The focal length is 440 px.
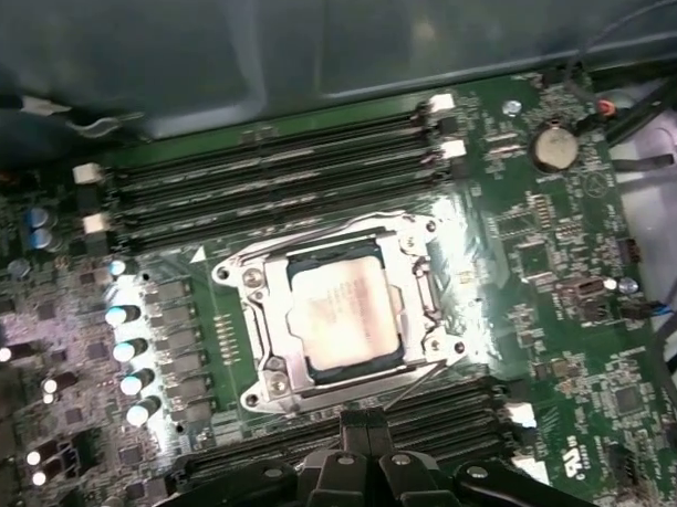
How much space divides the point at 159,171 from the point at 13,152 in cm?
5.4

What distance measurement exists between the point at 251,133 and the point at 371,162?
0.054 m

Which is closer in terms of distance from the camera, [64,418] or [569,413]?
[64,418]

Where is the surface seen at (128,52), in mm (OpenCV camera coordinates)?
(-62, -60, 130)

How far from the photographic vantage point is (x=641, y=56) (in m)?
0.228

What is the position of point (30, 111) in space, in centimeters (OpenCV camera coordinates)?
(-10.2, -4.7, 14.4)

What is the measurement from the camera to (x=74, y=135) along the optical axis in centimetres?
17.0

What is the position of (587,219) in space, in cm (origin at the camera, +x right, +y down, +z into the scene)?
(11.9, -1.6, 20.8)

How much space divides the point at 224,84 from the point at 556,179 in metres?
0.155

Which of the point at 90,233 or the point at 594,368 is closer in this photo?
the point at 90,233

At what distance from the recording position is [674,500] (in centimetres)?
20.3

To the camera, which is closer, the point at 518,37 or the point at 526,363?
the point at 518,37

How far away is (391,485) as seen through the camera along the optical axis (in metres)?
0.099

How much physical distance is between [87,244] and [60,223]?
0.016 m

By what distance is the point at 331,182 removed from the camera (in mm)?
194

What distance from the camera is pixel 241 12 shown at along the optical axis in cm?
12.2

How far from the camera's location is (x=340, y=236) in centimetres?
19.2

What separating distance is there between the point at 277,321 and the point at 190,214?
0.059 metres

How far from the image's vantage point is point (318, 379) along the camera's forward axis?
0.613 feet

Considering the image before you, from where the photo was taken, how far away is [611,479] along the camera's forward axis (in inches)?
7.91

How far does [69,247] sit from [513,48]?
0.207 m
